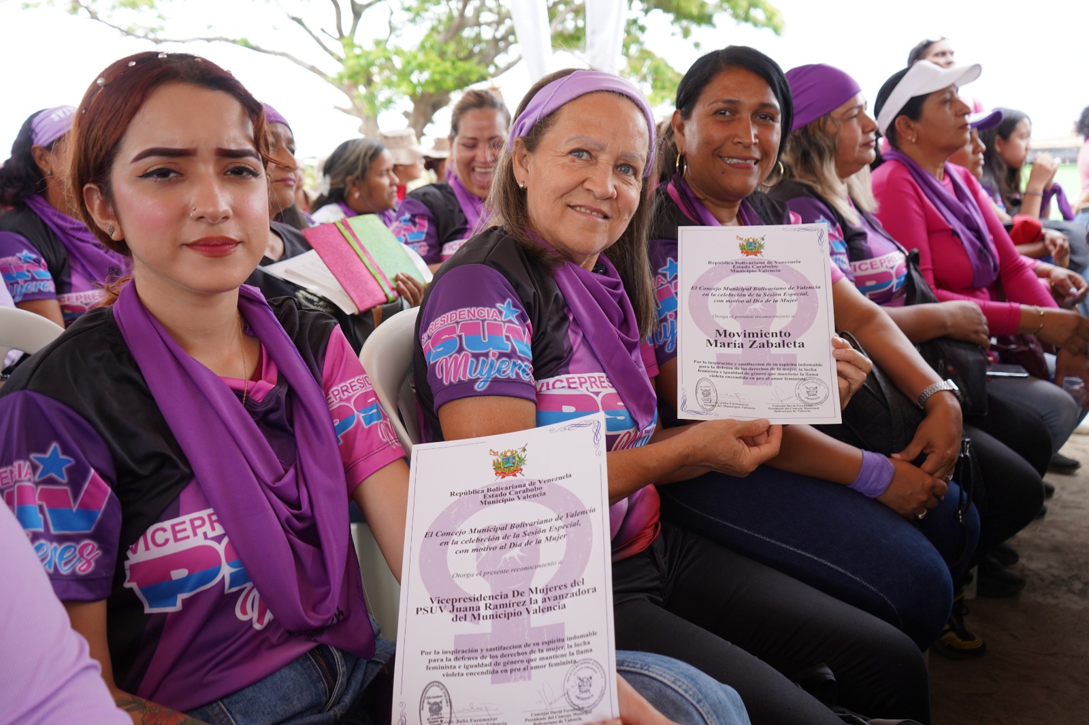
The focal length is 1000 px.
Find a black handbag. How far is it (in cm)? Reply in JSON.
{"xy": [949, 349], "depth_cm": 186.5}
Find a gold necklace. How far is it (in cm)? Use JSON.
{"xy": [243, 362], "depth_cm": 110.8}
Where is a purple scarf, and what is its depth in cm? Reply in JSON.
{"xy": [254, 475], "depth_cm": 101.3}
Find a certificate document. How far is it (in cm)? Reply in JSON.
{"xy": [756, 324], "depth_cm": 135.2}
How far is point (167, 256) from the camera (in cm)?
103.0
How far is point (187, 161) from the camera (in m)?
1.031
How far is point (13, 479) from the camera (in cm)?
90.7
